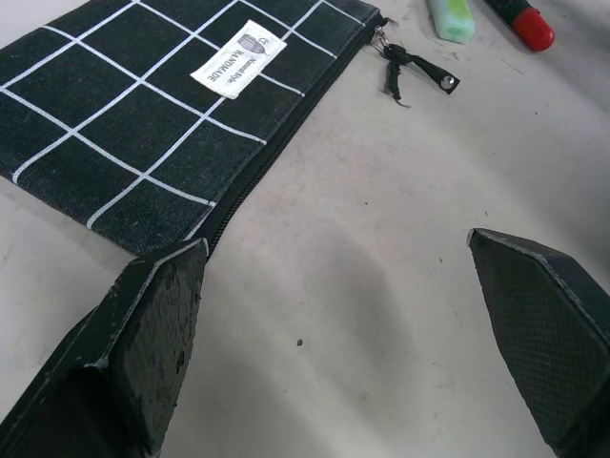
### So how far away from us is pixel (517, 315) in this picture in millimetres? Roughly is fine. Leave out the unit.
77

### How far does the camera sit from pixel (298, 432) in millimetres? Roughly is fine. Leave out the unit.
115

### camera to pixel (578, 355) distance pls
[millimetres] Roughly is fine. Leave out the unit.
60

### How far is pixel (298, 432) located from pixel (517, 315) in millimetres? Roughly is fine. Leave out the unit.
74

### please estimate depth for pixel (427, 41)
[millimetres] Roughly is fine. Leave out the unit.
242

